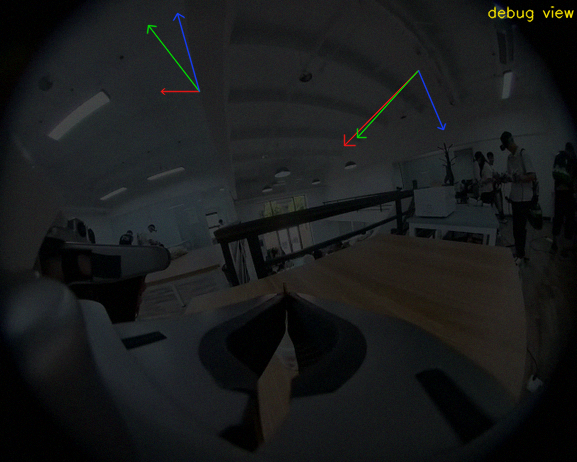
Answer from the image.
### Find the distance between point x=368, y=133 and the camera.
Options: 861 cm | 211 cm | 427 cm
427 cm

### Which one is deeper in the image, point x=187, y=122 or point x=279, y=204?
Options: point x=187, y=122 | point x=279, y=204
point x=279, y=204

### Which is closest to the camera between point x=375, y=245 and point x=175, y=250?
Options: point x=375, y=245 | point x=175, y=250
point x=375, y=245

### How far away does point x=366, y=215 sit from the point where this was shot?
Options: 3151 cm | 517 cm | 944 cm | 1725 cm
517 cm

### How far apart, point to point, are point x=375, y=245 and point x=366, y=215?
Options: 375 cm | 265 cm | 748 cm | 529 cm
529 cm

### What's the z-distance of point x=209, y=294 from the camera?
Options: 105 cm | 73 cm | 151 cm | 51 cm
51 cm

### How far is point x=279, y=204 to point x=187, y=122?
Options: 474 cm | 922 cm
474 cm

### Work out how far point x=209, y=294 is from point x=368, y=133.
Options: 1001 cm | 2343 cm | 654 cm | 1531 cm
654 cm

